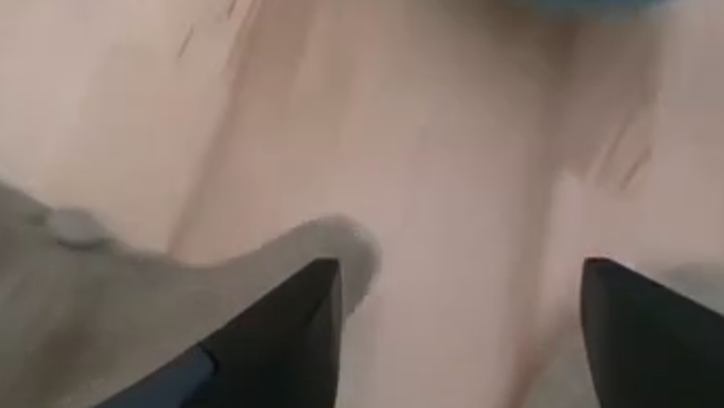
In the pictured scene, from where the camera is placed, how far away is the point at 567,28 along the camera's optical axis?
0.314 meters

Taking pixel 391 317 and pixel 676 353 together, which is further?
pixel 391 317

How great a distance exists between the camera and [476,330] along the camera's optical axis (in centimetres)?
25.4

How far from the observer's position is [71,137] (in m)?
0.233

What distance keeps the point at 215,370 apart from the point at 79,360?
0.407ft

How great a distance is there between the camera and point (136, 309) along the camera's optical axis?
8.07 inches

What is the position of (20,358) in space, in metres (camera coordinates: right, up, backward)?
(-0.081, -0.037, -0.170)

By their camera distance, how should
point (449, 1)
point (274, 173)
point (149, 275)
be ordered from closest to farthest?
point (149, 275)
point (274, 173)
point (449, 1)

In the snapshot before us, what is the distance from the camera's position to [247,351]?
0.076 meters

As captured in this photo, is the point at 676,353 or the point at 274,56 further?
the point at 274,56

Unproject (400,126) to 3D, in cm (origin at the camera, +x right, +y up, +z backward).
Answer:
(1.5, 3.1, -27.1)

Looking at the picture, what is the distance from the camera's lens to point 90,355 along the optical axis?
183mm

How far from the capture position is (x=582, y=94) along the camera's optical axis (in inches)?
11.98

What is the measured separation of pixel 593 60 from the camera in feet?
1.027

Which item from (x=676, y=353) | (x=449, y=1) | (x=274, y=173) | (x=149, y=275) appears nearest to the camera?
(x=676, y=353)

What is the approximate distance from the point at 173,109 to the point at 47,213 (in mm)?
54

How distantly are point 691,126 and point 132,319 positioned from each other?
26.2 cm

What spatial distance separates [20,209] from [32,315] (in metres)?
0.043

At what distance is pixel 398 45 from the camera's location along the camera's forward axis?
282 mm

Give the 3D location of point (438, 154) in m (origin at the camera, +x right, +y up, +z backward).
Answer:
(0.031, 0.020, -0.273)

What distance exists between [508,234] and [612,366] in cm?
18.1

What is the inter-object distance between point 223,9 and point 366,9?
5.8 centimetres
